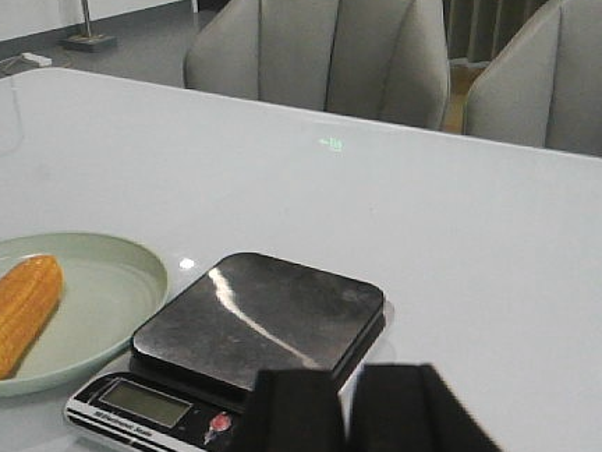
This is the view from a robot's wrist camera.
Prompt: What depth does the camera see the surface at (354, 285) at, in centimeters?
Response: Around 50.6 centimeters

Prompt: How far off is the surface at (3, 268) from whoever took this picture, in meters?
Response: Around 0.579 meters

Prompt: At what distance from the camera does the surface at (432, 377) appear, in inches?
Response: Around 4.4 inches

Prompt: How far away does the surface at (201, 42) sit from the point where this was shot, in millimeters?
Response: Around 1250 millimeters

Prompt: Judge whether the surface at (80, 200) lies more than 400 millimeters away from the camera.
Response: Yes

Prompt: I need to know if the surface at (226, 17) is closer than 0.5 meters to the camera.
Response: No

